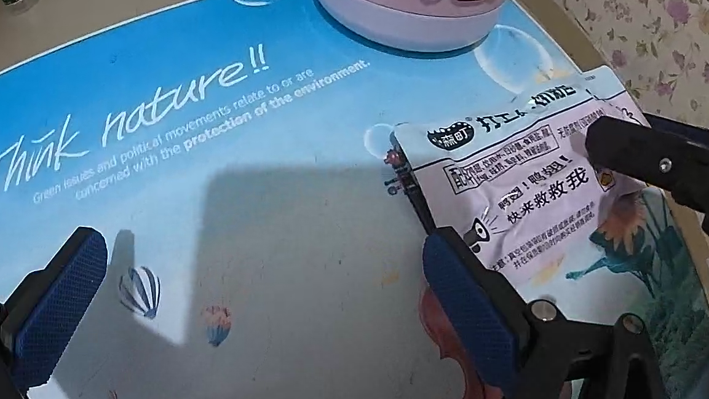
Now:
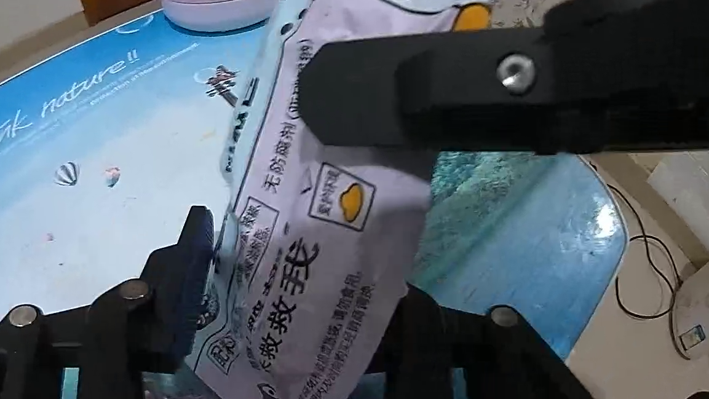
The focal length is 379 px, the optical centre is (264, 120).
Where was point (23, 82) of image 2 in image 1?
[80, 59]
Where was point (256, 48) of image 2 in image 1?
[457, 100]
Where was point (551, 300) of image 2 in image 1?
out of view
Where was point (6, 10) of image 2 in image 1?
out of view
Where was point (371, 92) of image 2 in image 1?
moved
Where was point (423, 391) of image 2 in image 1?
on the gripper
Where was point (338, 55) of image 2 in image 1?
moved
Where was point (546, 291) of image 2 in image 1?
out of view
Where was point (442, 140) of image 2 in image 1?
on the gripper
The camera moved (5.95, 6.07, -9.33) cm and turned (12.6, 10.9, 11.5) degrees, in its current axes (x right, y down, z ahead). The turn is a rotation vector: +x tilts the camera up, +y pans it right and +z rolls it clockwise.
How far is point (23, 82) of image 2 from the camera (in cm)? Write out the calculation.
Same point in image 1: (80, 59)
Lens distortion: too large to triangulate
Depth ≈ 26.1 cm
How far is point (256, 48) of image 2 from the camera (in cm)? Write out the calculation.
Same point in image 1: (457, 100)
Lens distortion: too large to triangulate
Depth ≈ 25.3 cm
